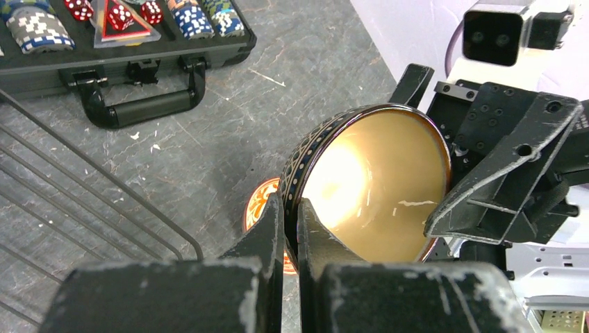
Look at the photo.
What depth would a depth sensor at the camera report for point (294, 126)? -> Depth: 49.0 centimetres.
What depth would a depth sensor at the camera report for point (490, 248)? -> Depth: 43.7 centimetres.
What depth would a depth sensor at the camera report for point (445, 232)? -> Depth: 18.0 centimetres.
